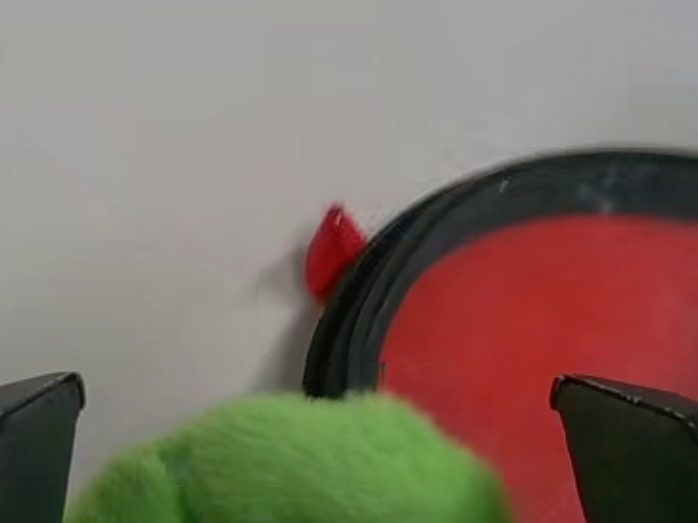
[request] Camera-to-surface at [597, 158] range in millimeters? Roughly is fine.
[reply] about 206 mm
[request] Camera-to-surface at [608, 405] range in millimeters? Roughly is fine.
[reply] about 95 mm
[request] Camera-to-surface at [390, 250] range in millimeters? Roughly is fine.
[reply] about 174 mm
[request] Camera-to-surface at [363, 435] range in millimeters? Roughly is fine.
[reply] about 103 mm
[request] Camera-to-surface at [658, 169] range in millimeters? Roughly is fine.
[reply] about 207 mm
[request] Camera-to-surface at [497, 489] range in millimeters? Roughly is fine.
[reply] about 104 mm
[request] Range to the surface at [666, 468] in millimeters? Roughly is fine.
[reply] about 80 mm
